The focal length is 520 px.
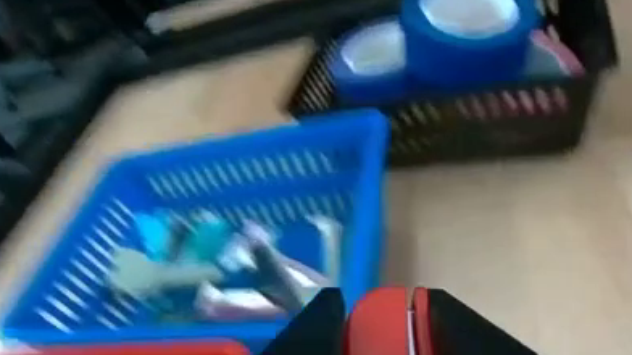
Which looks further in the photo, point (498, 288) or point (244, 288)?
point (244, 288)

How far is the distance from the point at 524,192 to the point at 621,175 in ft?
0.14

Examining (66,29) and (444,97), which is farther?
(66,29)

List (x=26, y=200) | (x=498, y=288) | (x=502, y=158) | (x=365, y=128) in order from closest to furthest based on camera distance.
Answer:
(x=498, y=288), (x=365, y=128), (x=502, y=158), (x=26, y=200)

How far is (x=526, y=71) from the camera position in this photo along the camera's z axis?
0.26 meters

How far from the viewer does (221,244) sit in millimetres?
268

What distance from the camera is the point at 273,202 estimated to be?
0.880 feet

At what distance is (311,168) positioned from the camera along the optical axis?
25.2 centimetres

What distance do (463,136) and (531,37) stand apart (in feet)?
0.18

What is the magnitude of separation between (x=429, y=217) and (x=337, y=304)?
6.61 inches

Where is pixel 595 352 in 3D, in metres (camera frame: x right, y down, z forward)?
(0.099, 0.062, 0.176)

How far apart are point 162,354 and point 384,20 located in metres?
0.23

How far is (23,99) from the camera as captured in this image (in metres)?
3.36

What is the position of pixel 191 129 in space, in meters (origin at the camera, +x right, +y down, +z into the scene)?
(-0.096, -0.036, 0.409)

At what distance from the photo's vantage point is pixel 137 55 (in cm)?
52.7

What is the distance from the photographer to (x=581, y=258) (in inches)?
8.12

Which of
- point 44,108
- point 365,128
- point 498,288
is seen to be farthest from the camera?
point 44,108

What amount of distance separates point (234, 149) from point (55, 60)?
3.73 metres

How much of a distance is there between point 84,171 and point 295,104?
0.22 m

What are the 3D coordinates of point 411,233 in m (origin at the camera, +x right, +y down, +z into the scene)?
(0.046, 0.027, 0.249)

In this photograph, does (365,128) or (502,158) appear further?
(502,158)

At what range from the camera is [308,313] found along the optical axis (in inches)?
3.51

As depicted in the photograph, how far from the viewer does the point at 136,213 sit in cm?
28.1
